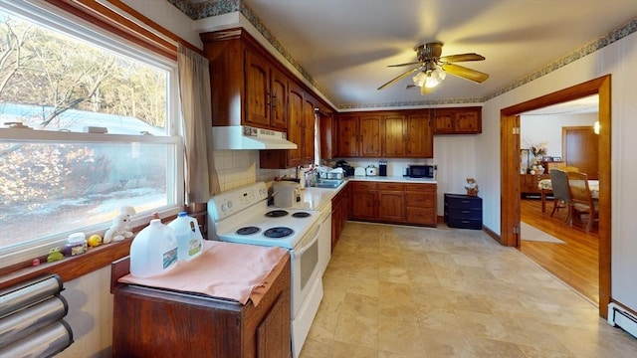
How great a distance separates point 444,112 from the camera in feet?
15.0

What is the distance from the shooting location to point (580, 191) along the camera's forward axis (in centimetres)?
429

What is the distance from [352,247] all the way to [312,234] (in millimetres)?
1825

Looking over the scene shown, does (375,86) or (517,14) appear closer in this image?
(517,14)

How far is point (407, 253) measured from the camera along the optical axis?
3420mm

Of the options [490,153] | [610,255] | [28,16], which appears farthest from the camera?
[490,153]

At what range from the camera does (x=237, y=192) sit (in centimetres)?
201

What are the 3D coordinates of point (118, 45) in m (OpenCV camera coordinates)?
(-1.05, -0.71, 1.30)

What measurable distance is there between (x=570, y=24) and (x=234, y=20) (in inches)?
100

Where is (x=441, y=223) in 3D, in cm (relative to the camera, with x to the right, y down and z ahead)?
(239, 86, 480)

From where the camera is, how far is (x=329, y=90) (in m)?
3.96

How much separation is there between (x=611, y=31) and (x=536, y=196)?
20.7 ft

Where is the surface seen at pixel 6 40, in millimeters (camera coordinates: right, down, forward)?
(-1177, -524, 931)

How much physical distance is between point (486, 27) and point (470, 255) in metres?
2.73

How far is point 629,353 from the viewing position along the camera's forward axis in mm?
1704

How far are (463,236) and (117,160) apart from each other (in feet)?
14.9

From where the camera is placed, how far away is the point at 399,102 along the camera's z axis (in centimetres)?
471

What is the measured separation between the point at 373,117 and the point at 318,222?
11.0 feet

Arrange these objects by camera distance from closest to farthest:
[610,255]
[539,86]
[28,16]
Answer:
[28,16] → [610,255] → [539,86]

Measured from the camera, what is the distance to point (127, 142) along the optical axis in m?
1.34

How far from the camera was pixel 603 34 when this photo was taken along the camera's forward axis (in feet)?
6.77

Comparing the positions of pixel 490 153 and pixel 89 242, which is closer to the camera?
pixel 89 242

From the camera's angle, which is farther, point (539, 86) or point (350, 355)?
point (539, 86)
